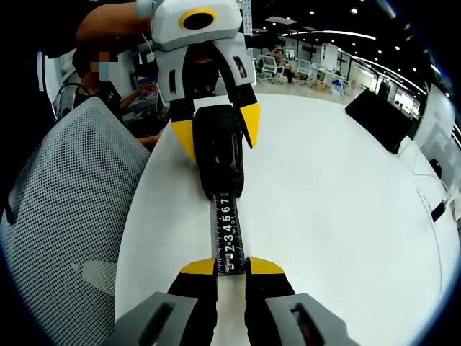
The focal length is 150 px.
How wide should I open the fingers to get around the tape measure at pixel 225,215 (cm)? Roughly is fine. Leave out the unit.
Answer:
2
